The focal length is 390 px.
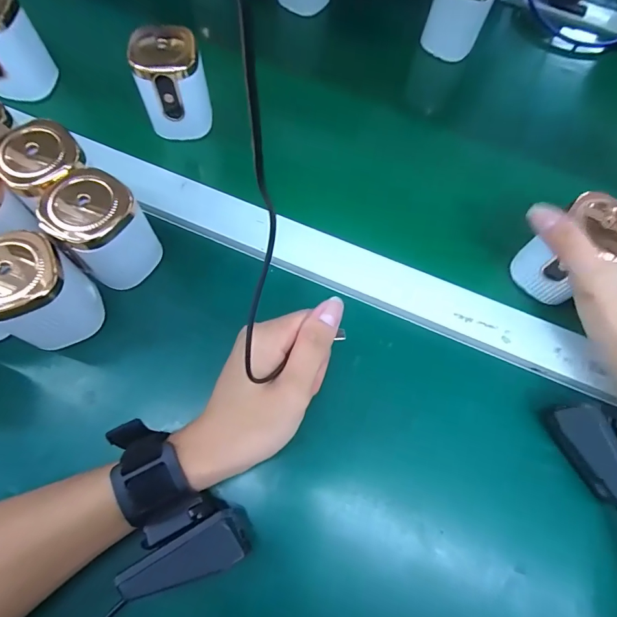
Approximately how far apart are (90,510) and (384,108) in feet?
2.138

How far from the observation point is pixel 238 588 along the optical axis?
27.8cm

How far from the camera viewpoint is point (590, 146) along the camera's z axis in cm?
60.1

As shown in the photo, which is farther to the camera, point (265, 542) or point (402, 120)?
point (402, 120)

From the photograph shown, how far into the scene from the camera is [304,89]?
1.920 ft

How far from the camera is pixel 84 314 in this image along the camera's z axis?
11.56 inches

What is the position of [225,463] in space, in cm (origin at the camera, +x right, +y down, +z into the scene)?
(-4.7, 8.7, 22.0)

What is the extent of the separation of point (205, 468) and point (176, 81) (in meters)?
0.299

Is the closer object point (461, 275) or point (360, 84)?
point (360, 84)

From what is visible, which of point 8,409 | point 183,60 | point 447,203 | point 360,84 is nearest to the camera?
point 8,409

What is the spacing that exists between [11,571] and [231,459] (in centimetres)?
11.7

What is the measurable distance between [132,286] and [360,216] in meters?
0.487

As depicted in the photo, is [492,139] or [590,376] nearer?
[590,376]

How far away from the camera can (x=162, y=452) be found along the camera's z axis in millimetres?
217

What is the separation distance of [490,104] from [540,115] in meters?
0.075

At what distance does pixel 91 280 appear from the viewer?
0.292 m

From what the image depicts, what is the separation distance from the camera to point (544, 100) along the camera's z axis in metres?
0.583

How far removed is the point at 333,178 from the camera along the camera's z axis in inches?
26.56

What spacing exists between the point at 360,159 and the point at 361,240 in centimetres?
14.3

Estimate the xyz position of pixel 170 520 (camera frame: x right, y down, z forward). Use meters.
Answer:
(-0.079, 0.122, 0.223)

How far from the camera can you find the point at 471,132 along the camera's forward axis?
2.097 feet

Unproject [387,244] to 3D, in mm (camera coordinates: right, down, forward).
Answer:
(150, -121, 738)

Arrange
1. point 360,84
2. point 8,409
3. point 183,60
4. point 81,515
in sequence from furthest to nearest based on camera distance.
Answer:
point 360,84 > point 183,60 > point 8,409 > point 81,515
